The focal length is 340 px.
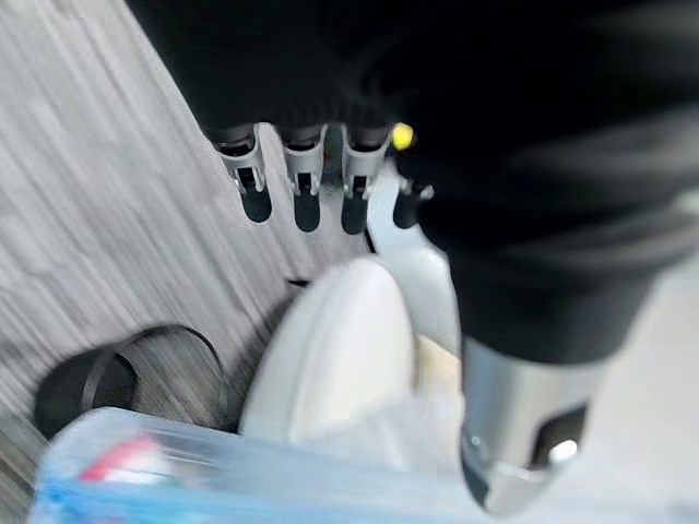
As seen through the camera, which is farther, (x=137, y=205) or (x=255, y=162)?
(x=137, y=205)

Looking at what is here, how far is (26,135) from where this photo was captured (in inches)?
20.76

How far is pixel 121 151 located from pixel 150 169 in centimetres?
5.6

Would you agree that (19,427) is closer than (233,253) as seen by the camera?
Yes

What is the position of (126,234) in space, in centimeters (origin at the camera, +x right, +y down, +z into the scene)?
(-42.9, -8.9, 64.0)

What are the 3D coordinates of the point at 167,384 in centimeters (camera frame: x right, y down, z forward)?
(-36.9, 20.2, 67.0)

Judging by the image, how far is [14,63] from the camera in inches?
20.54

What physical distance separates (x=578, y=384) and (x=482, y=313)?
0.022m

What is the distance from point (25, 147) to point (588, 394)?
75.8cm

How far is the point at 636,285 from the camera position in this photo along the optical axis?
0.054m

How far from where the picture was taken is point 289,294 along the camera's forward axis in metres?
1.017

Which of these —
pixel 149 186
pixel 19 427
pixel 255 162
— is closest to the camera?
pixel 255 162

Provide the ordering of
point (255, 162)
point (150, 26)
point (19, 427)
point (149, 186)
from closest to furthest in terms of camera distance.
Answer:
point (150, 26)
point (255, 162)
point (19, 427)
point (149, 186)

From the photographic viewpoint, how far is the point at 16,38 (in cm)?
52.6

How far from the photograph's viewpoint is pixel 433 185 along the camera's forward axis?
0.061m

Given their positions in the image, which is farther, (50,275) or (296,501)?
(50,275)

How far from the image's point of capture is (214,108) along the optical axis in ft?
0.258

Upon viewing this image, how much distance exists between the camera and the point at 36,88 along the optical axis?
0.545 m

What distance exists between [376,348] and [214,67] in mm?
670

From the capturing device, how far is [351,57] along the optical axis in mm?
56

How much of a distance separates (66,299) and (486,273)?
2.266 ft

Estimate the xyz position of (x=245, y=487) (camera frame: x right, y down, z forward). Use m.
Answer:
(-0.051, 0.094, 0.156)

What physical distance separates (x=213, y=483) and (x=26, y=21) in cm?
79.7
